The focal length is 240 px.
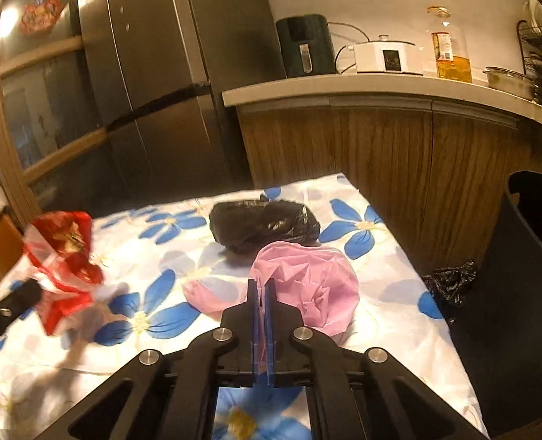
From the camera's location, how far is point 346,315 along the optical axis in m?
0.125

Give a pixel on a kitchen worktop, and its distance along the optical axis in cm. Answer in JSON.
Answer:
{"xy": [339, 87], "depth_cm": 55.4}

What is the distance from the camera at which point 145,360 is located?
0.060 meters

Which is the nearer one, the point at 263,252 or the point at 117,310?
the point at 263,252

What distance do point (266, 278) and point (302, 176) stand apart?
682mm

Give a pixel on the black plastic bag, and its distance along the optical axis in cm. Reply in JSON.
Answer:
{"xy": [262, 224], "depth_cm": 19.8}

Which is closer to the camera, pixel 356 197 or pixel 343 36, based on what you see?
pixel 356 197

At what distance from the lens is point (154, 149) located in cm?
82.8

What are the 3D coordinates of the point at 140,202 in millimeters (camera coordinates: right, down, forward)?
(-670, -94, 1098)

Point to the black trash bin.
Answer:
[525, 286]

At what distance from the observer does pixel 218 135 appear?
28.69 inches

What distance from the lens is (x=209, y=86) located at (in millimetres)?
660

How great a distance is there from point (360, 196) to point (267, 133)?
52.8cm

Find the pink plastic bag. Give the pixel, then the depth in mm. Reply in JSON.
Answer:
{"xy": [312, 282], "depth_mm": 132}

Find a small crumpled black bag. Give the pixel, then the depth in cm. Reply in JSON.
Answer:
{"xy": [451, 278], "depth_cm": 63.1}

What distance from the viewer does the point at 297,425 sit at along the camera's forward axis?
0.298ft

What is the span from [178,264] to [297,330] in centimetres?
17.4

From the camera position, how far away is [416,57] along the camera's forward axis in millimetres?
594

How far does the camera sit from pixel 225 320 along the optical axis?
0.296 ft

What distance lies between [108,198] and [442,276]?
157.9cm

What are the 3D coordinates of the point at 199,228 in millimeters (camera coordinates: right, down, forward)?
(-88, 10, 285)

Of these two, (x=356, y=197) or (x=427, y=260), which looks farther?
(x=427, y=260)
